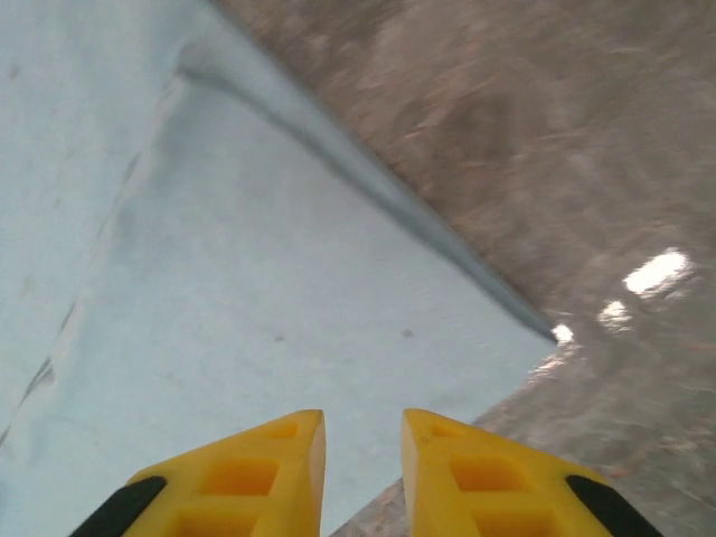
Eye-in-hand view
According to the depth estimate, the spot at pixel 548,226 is 13.4 centimetres from the camera.
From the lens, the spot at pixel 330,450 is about 17.3 centimetres away.
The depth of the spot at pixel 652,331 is 13.7 centimetres.
